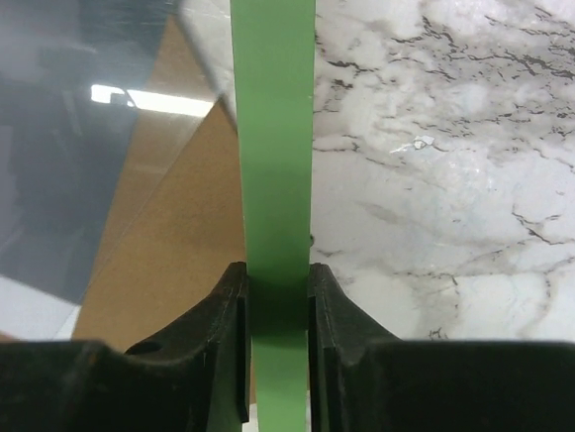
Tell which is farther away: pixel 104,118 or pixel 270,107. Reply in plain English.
Pixel 104,118 is the farther one.
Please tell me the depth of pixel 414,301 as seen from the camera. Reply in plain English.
Looks like 18.2 cm.
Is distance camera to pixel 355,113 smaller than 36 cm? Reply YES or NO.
YES
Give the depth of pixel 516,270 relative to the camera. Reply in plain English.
17.0 cm, roughly.
